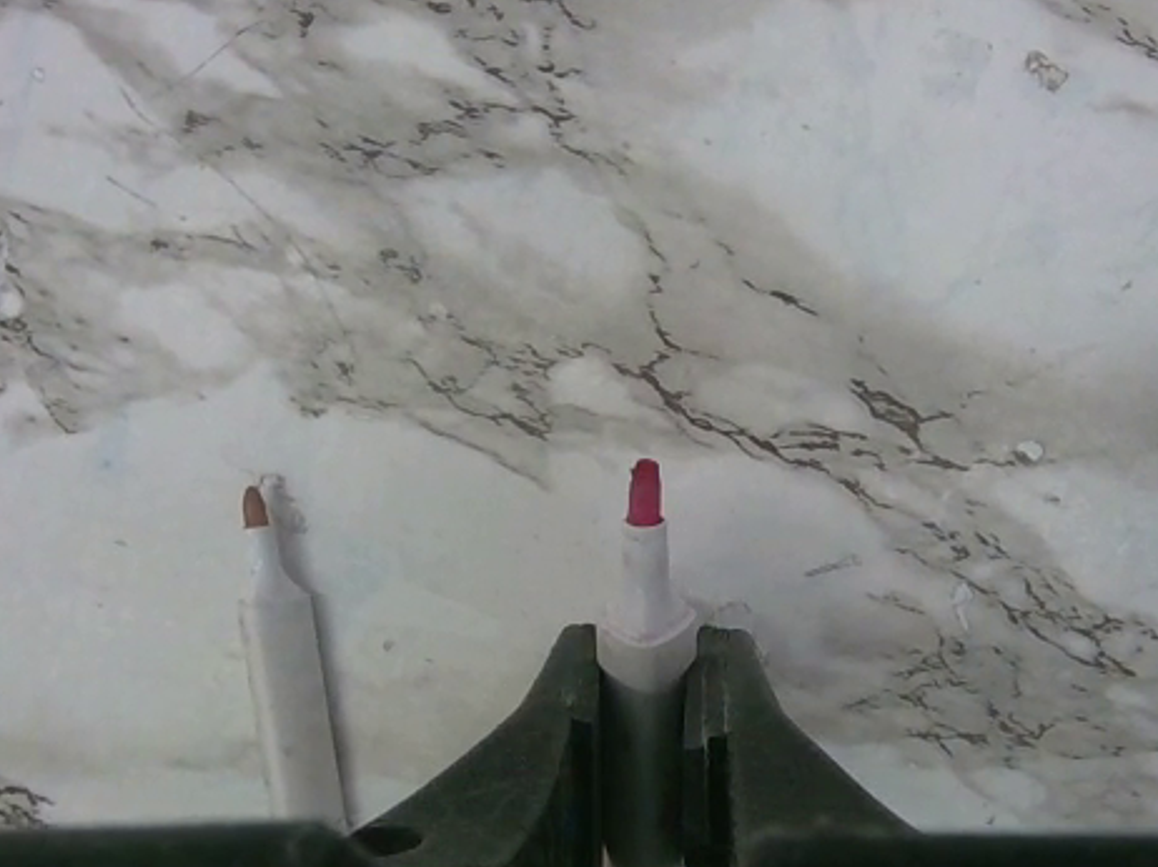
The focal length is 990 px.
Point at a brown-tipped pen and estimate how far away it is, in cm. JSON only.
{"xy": [286, 672], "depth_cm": 17.8}
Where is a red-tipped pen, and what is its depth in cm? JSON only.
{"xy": [642, 575], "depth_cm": 13.7}
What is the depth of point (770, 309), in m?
0.170
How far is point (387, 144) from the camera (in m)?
0.169
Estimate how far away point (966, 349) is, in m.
0.169
